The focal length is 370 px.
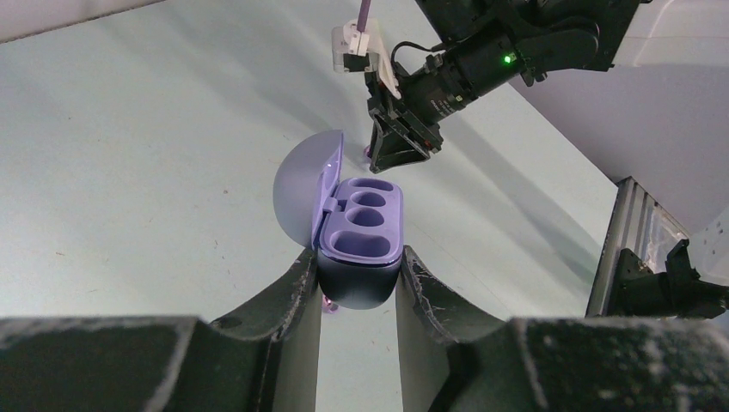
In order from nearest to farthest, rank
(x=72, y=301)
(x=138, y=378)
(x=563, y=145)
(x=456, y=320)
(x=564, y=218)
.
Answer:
1. (x=138, y=378)
2. (x=456, y=320)
3. (x=72, y=301)
4. (x=564, y=218)
5. (x=563, y=145)

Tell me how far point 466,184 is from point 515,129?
0.206 metres

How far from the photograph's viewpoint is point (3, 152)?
0.317 metres

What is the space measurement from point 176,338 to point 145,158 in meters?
0.395

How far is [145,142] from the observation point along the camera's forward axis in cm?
37.4

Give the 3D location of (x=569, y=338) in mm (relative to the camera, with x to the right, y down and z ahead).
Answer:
(18, 12, 33)

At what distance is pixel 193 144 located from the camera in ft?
1.294

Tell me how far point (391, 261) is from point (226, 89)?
0.409 metres

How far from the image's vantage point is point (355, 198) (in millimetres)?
135

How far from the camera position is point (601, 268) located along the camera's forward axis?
0.598 meters

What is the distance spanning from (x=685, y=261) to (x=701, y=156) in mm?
327

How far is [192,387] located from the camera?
0.031 meters

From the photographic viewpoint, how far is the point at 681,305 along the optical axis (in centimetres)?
49.0

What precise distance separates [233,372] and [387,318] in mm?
49

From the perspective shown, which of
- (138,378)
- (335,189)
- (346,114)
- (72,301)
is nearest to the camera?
(138,378)

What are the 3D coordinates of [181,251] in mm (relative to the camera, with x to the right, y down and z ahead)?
(-172, 42, 341)

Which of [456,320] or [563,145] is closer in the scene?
[456,320]

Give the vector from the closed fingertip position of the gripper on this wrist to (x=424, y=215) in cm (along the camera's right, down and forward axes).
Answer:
(7.6, -0.7, 33.8)

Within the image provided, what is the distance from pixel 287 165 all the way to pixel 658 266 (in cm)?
78.3

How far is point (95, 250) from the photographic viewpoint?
313 mm

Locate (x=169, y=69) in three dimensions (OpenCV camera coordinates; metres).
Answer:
(-0.228, -0.159, 0.423)

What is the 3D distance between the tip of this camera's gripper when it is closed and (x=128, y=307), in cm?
25.9

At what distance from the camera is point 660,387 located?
3.1cm

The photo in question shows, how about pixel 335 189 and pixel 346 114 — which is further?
pixel 346 114

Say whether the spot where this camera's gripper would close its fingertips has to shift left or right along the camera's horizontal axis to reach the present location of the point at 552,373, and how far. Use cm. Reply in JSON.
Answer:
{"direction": "right", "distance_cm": 1.7}

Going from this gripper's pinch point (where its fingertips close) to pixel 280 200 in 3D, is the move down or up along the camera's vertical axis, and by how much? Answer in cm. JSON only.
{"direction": "up", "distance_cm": 2.1}

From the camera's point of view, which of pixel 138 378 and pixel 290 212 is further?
pixel 290 212
